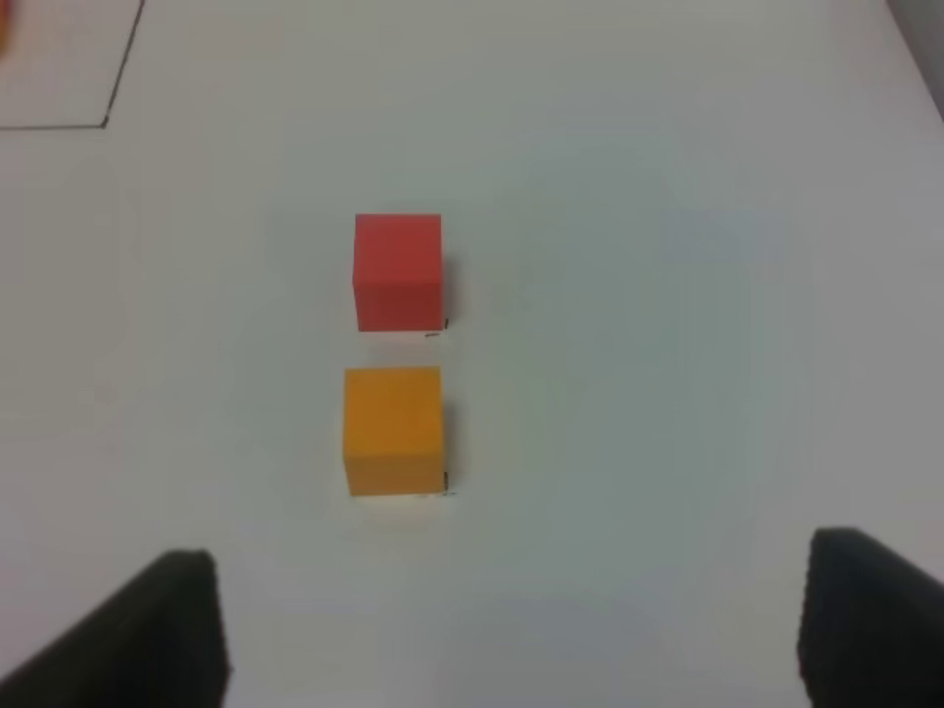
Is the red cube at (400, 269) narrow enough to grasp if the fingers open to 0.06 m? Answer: yes
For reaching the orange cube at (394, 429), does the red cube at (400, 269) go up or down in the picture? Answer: down
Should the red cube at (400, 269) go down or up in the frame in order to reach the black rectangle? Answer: up
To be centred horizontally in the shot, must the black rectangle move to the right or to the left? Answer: right
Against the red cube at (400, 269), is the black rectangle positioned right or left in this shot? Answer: left
